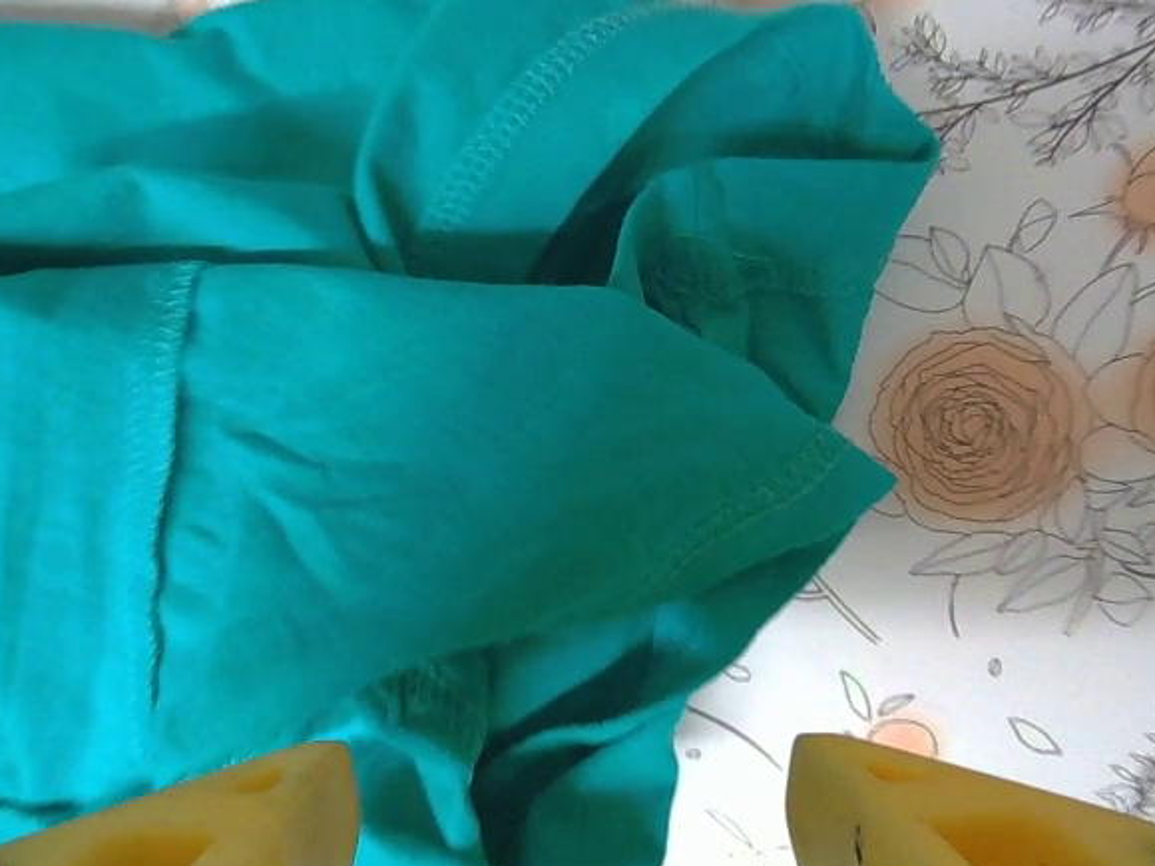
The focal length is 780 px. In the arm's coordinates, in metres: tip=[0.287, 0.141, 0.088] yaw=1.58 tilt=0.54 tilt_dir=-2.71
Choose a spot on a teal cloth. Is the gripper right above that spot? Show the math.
Teal cloth: at (387, 349)
Where the gripper would land: (633, 686)
Error right in the picture ≈ -0.036 m
Error up in the picture ≈ 0.059 m
Picture right, in the arm's axes = (cos(yaw), sin(yaw)) = (cos(1.58), sin(1.58)) = (-0.009, 1.000)
Picture up, in the arm's axes = (-sin(yaw), cos(yaw)) = (-1.000, -0.009)
Move = error right × picture right + error up × picture up = -0.036 × (-0.009, 1.000) + 0.059 × (-1.000, -0.009) = (-0.059, -0.037) m
Goal = tip + move = (0.287, 0.141) + (-0.059, -0.037) = (0.228, 0.104) m
Length of the move = √((-0.059)² + (-0.037)²) = 0.070 m
Lined up (within 0.02 m)? 0.070 ≥ 0.02, so no
